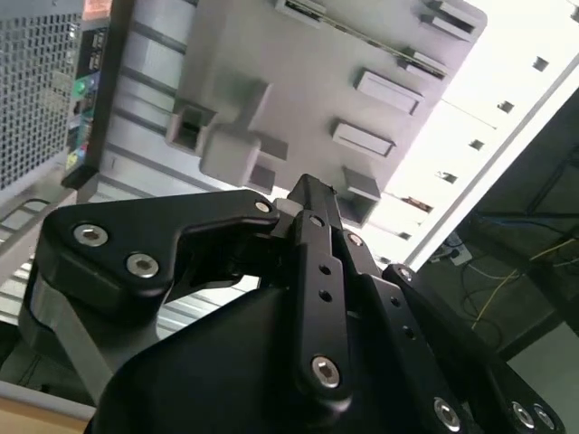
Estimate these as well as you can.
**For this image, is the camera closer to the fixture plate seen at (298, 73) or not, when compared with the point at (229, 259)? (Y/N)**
N.

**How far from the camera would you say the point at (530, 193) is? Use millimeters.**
It's roughly 1223 mm from the lens.

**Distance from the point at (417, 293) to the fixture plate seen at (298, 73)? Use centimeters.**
roughly 24.1 cm

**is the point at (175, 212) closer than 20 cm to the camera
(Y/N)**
Y.

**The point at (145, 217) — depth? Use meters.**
Roughly 0.087 m.

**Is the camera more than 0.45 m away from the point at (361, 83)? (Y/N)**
N.

